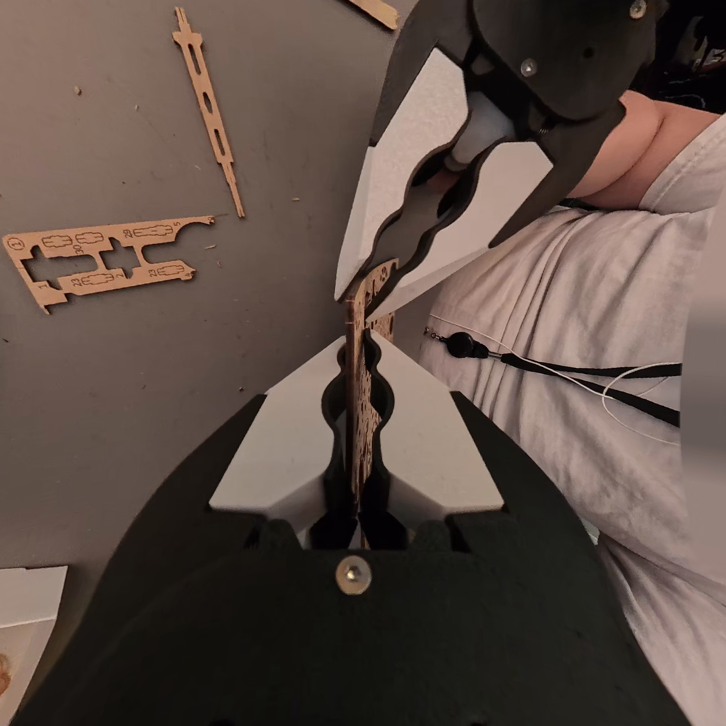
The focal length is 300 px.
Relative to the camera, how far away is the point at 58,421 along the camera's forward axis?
0.528 ft

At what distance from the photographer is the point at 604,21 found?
11.3 cm

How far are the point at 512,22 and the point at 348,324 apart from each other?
0.411ft

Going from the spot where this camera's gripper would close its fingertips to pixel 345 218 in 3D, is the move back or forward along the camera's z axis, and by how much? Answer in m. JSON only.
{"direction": "forward", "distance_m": 0.056}

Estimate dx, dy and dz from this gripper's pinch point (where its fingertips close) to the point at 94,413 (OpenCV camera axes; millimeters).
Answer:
(-148, 42, 16)

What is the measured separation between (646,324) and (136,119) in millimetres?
401

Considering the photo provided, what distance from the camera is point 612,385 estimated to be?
29.8 cm

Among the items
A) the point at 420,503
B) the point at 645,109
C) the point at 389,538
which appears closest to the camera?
the point at 420,503

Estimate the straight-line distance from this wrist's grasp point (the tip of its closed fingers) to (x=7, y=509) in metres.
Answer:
0.210

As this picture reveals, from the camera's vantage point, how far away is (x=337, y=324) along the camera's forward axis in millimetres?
236

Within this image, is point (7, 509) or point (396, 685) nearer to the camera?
point (396, 685)

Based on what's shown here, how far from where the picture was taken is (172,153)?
0.149 meters

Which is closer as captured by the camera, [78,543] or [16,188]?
[16,188]

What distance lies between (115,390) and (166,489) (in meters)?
0.140

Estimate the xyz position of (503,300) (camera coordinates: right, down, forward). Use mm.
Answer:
(159, -71, 345)

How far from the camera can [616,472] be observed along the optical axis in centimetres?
29.2

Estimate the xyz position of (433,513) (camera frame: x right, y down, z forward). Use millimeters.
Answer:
(15, 32, 64)

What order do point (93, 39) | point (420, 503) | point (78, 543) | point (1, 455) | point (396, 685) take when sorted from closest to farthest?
point (396, 685)
point (420, 503)
point (93, 39)
point (1, 455)
point (78, 543)

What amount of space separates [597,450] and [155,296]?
39.2 cm

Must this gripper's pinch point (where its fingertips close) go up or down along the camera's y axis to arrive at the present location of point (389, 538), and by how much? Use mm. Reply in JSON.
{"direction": "down", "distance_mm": 66}

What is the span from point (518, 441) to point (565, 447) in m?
0.047

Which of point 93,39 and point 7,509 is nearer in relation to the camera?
point 93,39

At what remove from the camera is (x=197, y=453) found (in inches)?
2.99

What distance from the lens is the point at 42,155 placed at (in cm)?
12.6

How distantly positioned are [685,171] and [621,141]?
0.065 metres

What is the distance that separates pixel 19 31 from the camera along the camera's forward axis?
0.371ft

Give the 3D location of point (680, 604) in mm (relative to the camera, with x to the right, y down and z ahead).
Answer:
(264, 201, 254)
